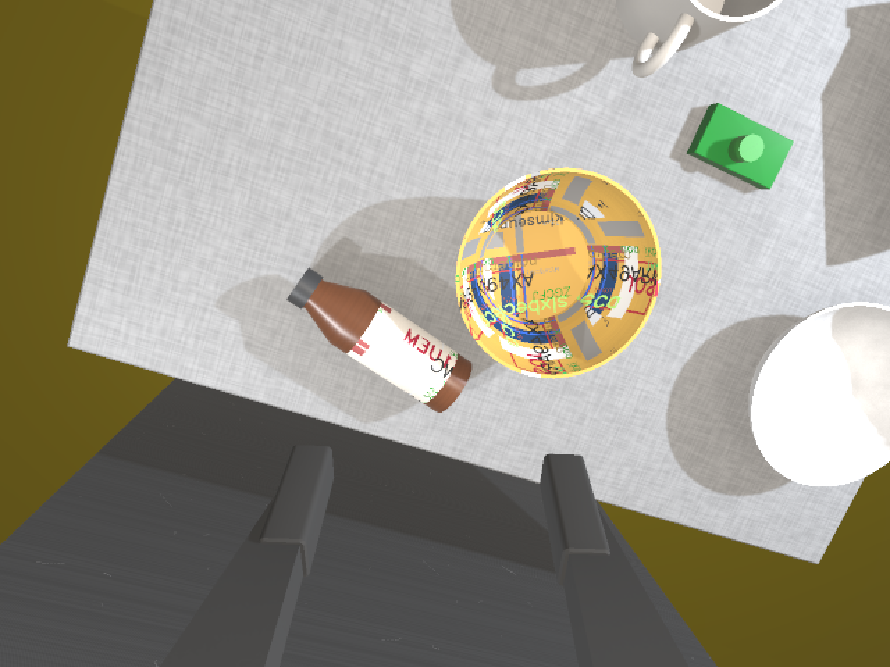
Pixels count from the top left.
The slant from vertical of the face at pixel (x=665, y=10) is 0 degrees.
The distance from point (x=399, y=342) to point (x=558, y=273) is 15 centimetres.
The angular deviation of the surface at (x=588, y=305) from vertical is 32 degrees.
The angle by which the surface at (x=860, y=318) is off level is 50 degrees.
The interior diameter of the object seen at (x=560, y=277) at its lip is 15 centimetres.
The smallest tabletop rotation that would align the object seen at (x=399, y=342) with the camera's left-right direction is 36 degrees.
